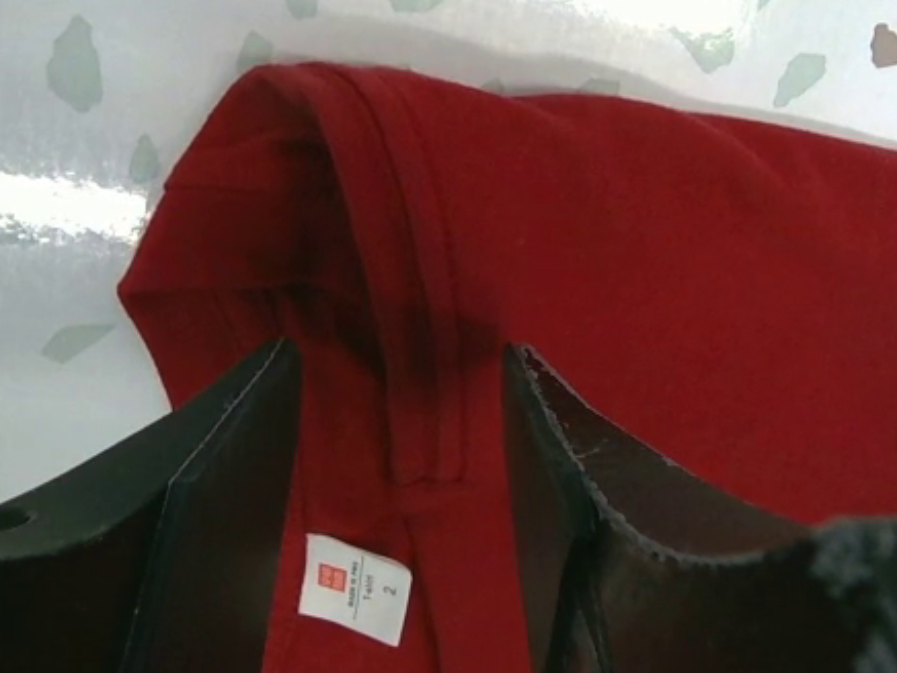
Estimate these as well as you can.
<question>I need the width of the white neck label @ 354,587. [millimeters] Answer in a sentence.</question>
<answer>The white neck label @ 354,587 is approximately 25 millimeters in width.</answer>
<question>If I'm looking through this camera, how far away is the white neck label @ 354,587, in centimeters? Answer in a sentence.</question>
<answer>The distance between the lens and the white neck label @ 354,587 is 18.5 centimeters.</answer>
